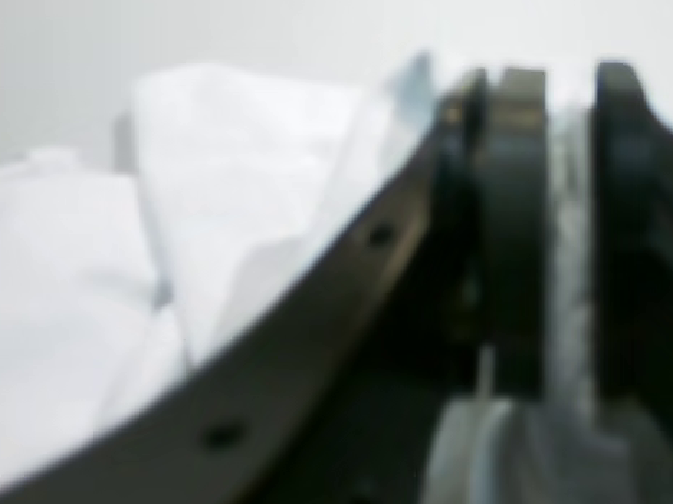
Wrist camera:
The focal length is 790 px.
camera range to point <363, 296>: 3 inches
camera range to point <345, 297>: 3 inches
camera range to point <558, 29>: 11 inches
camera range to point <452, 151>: 4 inches
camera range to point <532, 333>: 4 inches
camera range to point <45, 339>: 11 inches
